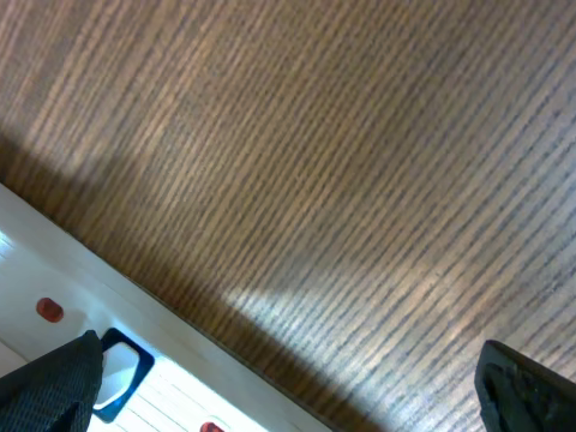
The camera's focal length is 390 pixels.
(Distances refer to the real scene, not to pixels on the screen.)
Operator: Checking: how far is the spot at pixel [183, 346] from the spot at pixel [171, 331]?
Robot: 0.5 cm.
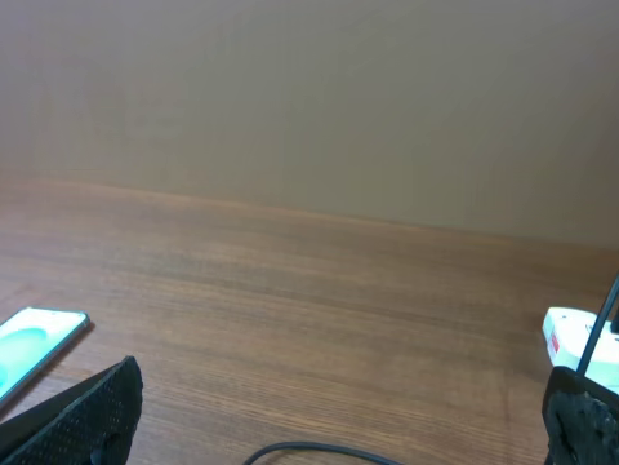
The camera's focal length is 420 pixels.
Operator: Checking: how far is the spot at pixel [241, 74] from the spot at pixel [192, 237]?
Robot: 23.5 cm.
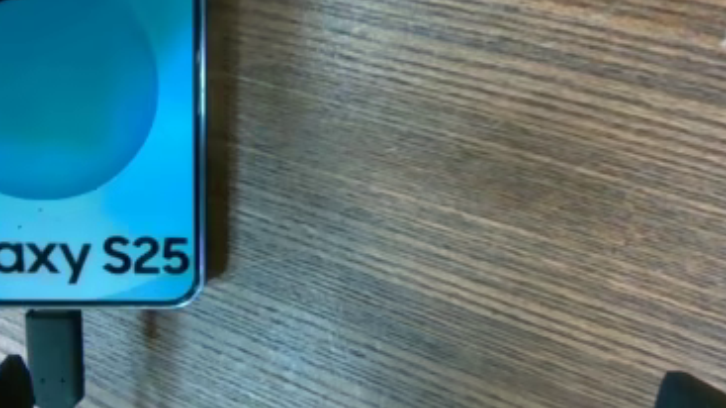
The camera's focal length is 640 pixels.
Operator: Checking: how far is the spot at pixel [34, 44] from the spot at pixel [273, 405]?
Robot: 9.5 cm.
